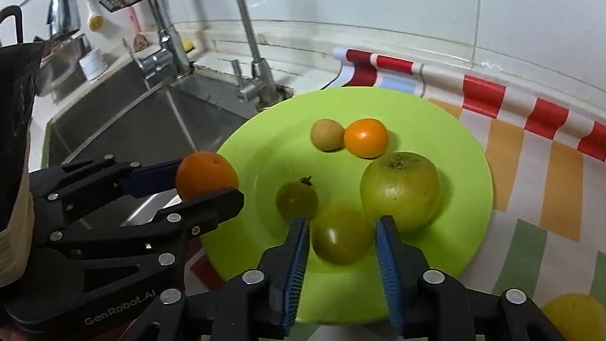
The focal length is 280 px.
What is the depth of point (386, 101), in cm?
26.6
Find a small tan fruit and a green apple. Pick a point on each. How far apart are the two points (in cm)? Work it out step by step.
Small tan fruit: at (327, 134), depth ≈ 22.9 cm
Green apple: at (400, 190), depth ≈ 15.3 cm
Gap across the image ≈ 5.6 cm
Depth gap = 22.9 - 15.3 = 7.6 cm
Distance = sqrt(gap across the image^2 + depth gap^2) = sqrt(5.6^2 + 7.6^2) = 9.4 cm
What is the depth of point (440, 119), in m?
0.23
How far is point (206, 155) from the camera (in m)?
0.16
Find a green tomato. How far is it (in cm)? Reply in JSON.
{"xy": [343, 236], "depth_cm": 10.8}
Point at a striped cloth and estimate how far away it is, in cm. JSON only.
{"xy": [566, 200], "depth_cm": 17.4}
